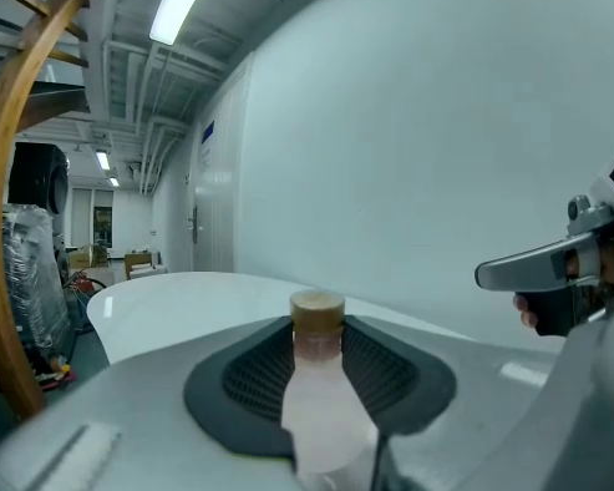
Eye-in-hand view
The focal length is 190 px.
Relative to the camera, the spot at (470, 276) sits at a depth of 32.7 cm.
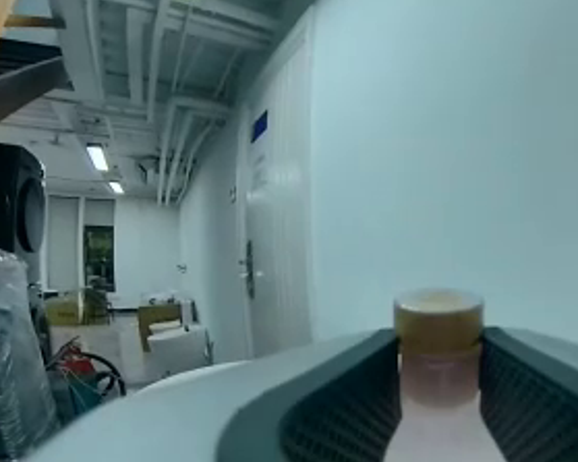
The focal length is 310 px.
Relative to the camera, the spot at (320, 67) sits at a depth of 109.9 cm.
